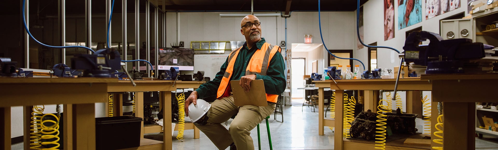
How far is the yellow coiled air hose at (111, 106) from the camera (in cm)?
373.6
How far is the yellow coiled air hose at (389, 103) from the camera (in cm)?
541.8
